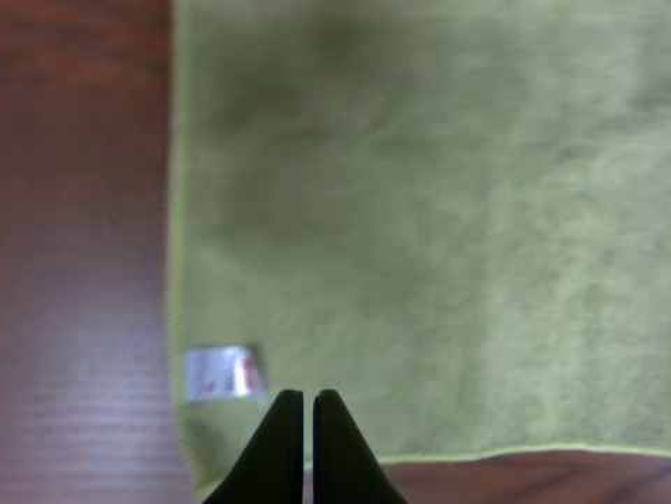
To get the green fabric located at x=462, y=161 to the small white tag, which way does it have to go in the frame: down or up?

down

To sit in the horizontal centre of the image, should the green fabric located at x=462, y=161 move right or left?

left

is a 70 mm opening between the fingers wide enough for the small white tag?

yep

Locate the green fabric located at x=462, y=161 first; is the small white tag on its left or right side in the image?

left

